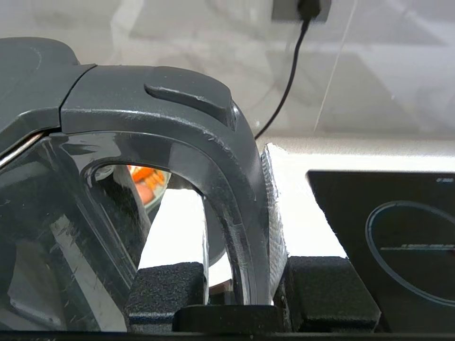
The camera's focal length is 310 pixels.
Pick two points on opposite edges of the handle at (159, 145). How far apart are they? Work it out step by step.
True size ≈ 7.2 cm
Edge pixels: (74, 87), (267, 218)
Size in the image = √((267 − 74)² + (218 − 87)²) = 233 px
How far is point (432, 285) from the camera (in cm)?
44.9
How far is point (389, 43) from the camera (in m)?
0.510
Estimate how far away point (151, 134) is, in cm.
8.4
